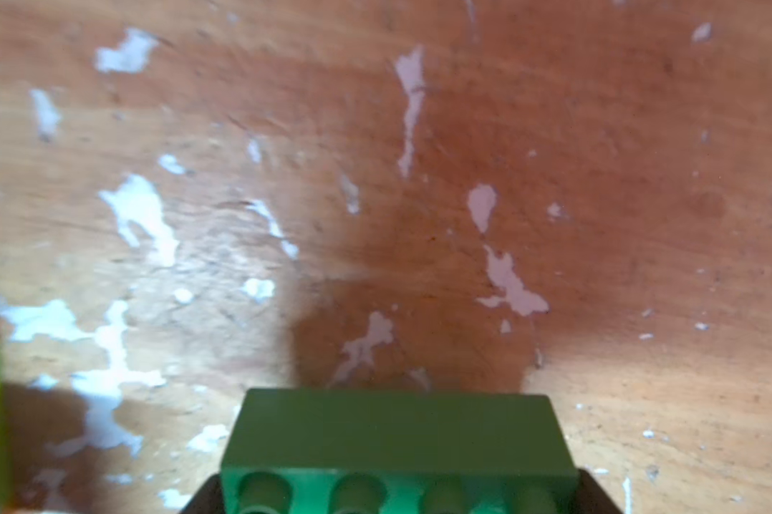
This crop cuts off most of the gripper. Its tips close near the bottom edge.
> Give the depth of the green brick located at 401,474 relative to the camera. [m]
0.081 m
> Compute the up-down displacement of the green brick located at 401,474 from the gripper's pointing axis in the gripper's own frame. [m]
0.017 m up
